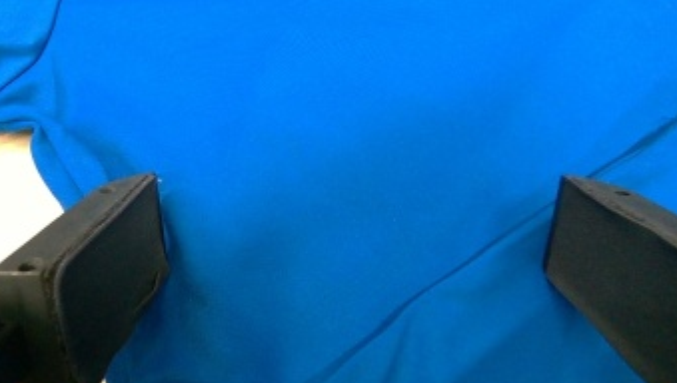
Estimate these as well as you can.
Guess how far pixel [486, 366] is from the lens. Answer in meters. Answer: 0.085 m
Guess how far pixel [526, 242] is from the lens. Answer in meters. Answer: 0.096 m
Guess how far pixel [392, 150] is from the lens. Answer in meters. Answer: 0.104 m
Guess how far pixel [502, 276] is from the lens. Answer in meters. Answer: 0.092 m
Guess how far pixel [268, 380] is from the lens. Answer in meters. Answer: 0.082 m
Guess how far pixel [452, 198] is from the lens. Answer in meters. Answer: 0.100 m
